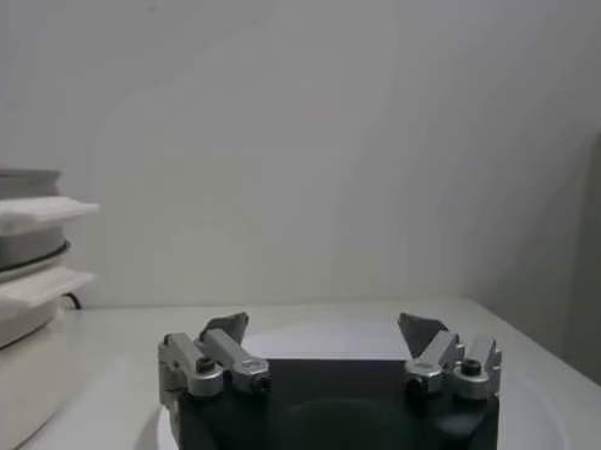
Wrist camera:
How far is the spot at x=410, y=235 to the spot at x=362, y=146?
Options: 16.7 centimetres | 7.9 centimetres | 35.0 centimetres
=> 16.7 centimetres
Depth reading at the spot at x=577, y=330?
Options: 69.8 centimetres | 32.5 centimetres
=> 69.8 centimetres
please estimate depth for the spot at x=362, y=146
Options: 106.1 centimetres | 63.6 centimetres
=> 63.6 centimetres
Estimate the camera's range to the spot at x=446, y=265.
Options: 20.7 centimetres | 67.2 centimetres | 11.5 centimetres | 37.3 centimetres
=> 67.2 centimetres
